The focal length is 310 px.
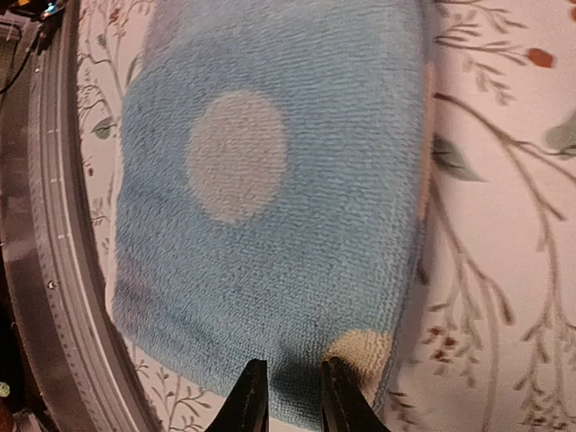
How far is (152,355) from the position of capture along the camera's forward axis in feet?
0.47

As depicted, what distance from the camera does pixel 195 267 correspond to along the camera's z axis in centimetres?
12.5

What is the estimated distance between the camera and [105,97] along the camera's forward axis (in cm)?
17.2

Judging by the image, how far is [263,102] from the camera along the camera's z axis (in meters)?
0.10

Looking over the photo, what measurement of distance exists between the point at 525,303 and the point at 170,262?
140 millimetres

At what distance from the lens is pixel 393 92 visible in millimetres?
81

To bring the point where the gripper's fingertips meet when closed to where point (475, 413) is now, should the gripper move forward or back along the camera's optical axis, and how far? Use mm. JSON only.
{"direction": "back", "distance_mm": 20}

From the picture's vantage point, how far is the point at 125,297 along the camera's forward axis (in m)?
0.15

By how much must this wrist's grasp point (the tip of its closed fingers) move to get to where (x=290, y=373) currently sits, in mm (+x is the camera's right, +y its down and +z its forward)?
(-1, 4, 6)

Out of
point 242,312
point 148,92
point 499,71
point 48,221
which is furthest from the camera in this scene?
point 48,221

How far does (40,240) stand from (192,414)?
26.0cm

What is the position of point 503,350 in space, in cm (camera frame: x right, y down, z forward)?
(6.5, 4.1, 7.1)

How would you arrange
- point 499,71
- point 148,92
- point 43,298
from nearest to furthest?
point 499,71, point 148,92, point 43,298

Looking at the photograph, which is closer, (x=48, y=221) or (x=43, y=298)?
(x=48, y=221)

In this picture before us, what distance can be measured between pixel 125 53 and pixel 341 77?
6.06 inches

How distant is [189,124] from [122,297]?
4.23 inches

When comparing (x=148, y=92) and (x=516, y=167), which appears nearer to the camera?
(x=516, y=167)

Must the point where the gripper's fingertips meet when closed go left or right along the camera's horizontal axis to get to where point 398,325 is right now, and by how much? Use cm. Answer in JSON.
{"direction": "right", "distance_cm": 3.1}

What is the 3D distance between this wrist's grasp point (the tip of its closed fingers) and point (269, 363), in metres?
0.01

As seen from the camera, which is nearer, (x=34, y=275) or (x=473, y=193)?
(x=473, y=193)

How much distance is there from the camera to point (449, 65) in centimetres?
7.6

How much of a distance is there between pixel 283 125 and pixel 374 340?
0.08m

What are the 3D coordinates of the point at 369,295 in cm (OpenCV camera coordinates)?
(2.4, 2.4, 8.6)

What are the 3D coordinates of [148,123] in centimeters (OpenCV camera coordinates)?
(-7.1, -4.6, 14.0)

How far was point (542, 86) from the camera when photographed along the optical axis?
6.2 cm

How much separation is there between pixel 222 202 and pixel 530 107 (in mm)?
111

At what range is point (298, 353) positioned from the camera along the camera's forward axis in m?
0.10
